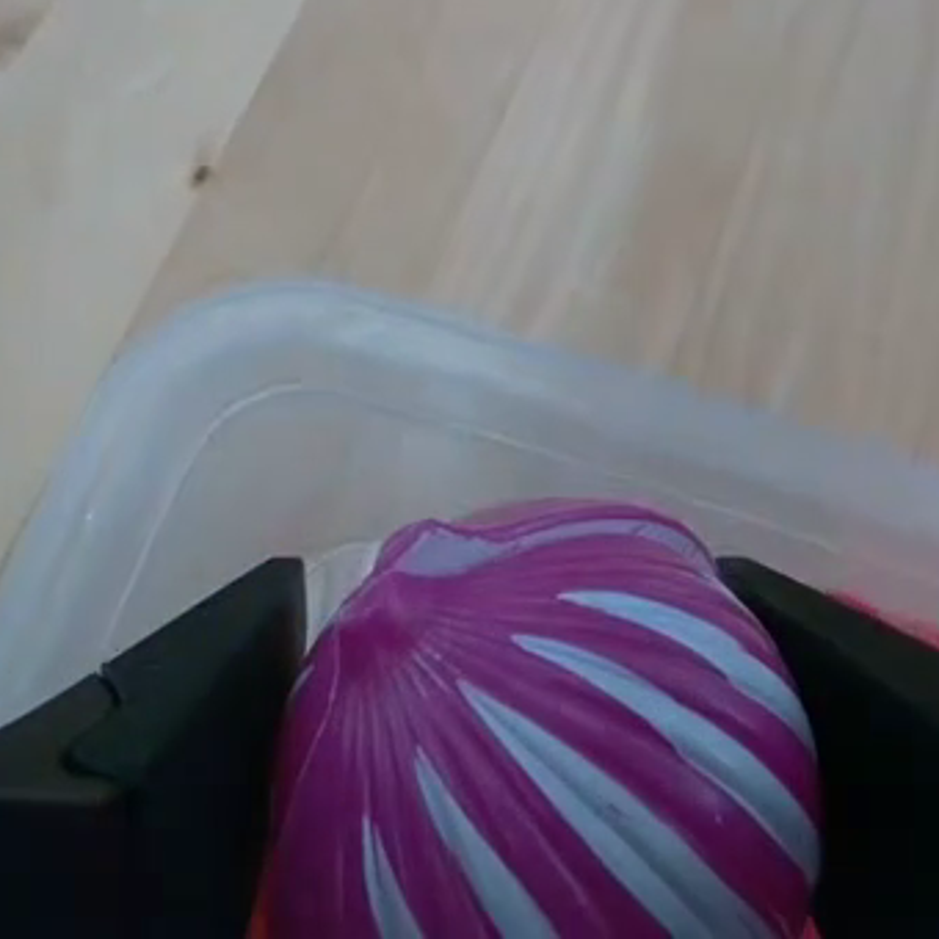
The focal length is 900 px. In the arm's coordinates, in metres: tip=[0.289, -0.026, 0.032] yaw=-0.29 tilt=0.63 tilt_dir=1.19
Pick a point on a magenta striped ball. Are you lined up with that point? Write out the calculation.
Magenta striped ball: at (553, 782)
Going straight down, the gripper lands at: (517, 604)
Offset right in the image ≈ -0.002 m
Offset up in the image ≈ -0.018 m
Image right, in the arm's axes = (cos(yaw), sin(yaw)) = (cos(-0.29), sin(-0.29)) = (0.958, -0.286)
Image up, in the arm's axes = (-sin(yaw), cos(yaw)) = (0.286, 0.958)
Move = offset right × image right + offset up × image up = -0.002 × (0.958, -0.286) + (-0.018) × (0.286, 0.958) = (-0.007, -0.017) m
Goal = tip + move = (0.289, -0.026) + (-0.007, -0.017) = (0.282, -0.043) m
Distance to move = √((-0.007)² + (-0.017)²) = 0.018 m
Lined up (within 0.02 m)? 0.018 < 0.02, so yes
